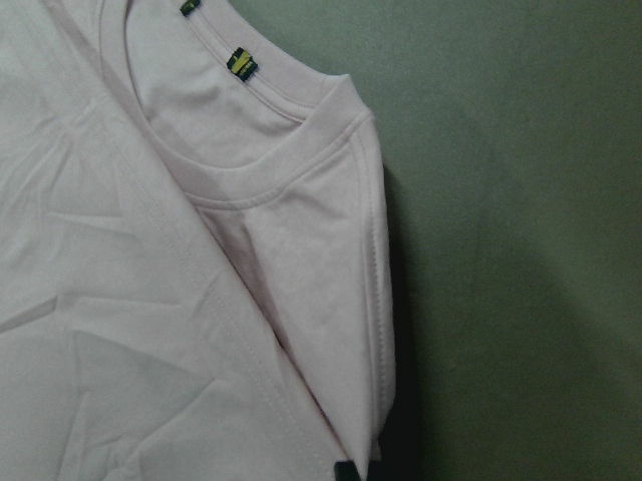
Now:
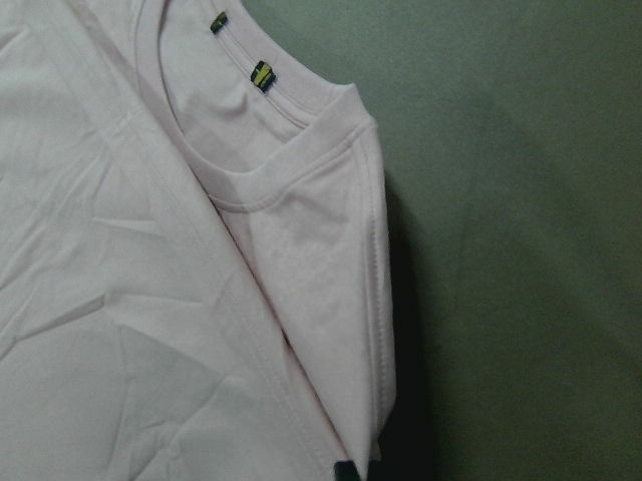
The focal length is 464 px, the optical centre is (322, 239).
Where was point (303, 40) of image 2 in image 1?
[299, 30]
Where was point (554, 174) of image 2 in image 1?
[577, 177]
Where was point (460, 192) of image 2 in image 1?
[474, 197]
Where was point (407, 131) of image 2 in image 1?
[414, 129]
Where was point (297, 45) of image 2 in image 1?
[292, 35]
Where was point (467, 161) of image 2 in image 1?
[481, 163]
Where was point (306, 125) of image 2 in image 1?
[301, 119]
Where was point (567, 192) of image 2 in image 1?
[592, 197]
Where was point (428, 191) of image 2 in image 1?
[438, 196]
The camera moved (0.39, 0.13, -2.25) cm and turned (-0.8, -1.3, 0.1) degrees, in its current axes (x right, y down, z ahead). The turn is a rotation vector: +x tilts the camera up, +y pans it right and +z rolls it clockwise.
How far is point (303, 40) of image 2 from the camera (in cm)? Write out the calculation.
In image 1: (299, 30)
Lens distortion: small
Corrected for the turn = (299, 30) rotated by (0.8, 1.3, -0.1) degrees = (309, 22)
Parallax in y = 22 - 40 = -18 px
Pixels from centre = 22 - 239 = -217 px
Depth = (focal length * move down - pixels from centre * move ahead) / parallax = (464 * 0.13 - (-217) * (-2.25)) / (-18) = (60.32 - 488.25) / (-18) = -427.93 / (-18) = 23.8 cm
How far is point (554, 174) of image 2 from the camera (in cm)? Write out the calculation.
In image 1: (577, 177)
Lens distortion: small
Corrected for the turn = (577, 177) rotated by (0.8, 1.3, -0.1) degrees = (591, 169)
Parallax in x = 591 - 554 = 37 px
Pixels from centre = 591 - 322 = 269 px
Depth = (focal length * move right - pixels from centre * move ahead) / parallax = (464 * 0.39 - 269 * (-2.25)) / 37 = (180.96 - (-605.25)) / 37 = 786.21 / 37 = 21.2 cm
